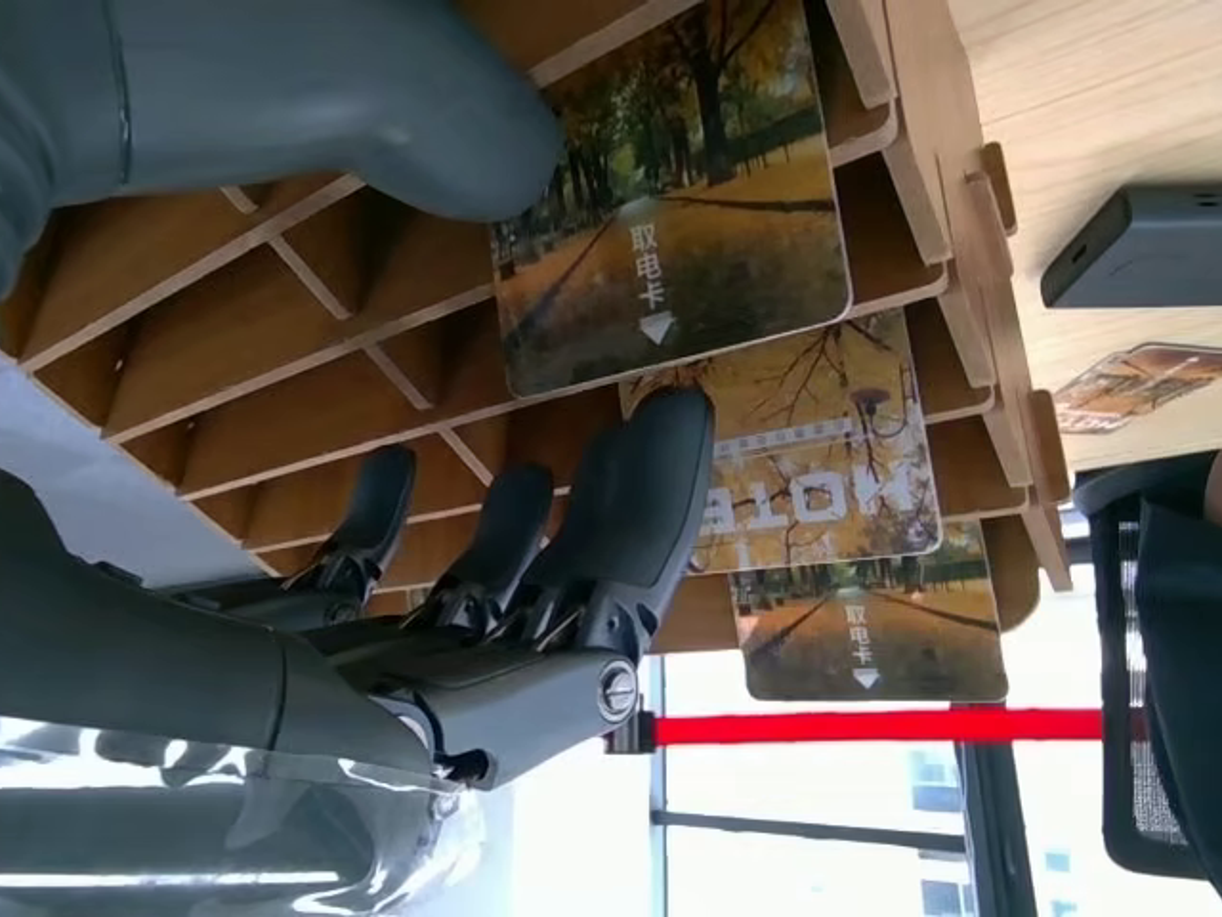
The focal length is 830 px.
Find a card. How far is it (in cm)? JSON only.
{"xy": [867, 629], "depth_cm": 17.5}
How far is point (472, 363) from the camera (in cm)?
16.9
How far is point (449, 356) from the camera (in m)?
0.175
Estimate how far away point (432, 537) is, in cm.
22.0
